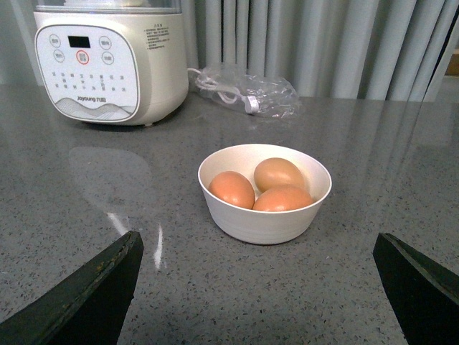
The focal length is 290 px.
The gap between the jaw tips and the bowl at x=249, y=226 is about 13 centimetres.
Projected onto the approach axis, the distance from the fingertips to the egg at x=230, y=186 comes to 14 centimetres.
